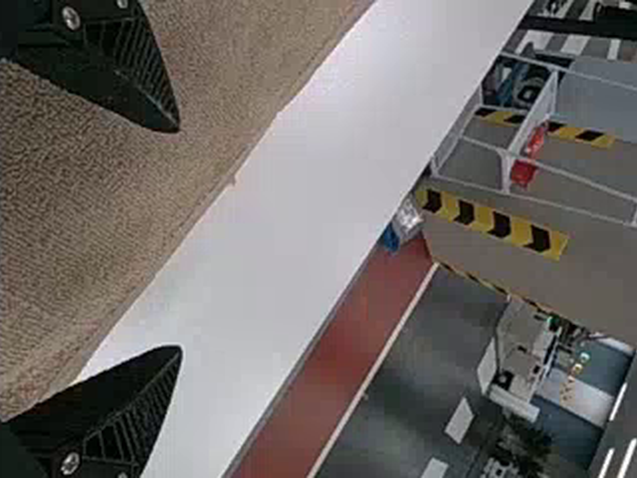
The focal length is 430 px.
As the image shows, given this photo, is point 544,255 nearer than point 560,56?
Yes

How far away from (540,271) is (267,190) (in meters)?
2.187

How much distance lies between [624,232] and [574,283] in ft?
1.186

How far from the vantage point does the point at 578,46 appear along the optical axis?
159.61 inches

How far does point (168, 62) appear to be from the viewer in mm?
196

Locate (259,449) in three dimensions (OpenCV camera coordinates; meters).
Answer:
(-0.280, 1.017, 2.113)

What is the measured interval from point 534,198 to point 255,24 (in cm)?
207.0

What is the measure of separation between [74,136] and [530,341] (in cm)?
711.4

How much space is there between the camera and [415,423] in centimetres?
432.2

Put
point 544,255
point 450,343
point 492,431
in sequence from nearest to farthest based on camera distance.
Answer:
point 544,255, point 450,343, point 492,431

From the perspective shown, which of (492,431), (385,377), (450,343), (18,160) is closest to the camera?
(18,160)

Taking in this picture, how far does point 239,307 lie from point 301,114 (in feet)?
0.455

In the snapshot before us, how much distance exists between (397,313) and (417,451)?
2.849 m

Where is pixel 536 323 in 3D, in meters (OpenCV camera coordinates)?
(3.295, 1.281, 6.283)

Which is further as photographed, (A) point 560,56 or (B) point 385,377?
(B) point 385,377

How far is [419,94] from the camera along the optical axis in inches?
15.19

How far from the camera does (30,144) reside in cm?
16.6

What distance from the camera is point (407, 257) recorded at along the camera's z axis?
8.702 feet

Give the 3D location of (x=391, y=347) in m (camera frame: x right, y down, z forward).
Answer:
(0.517, 0.767, 3.028)

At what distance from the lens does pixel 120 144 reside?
0.192m

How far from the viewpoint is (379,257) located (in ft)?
7.717

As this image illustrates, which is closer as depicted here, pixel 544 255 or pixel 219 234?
pixel 219 234

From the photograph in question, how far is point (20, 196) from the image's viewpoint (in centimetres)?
17.0
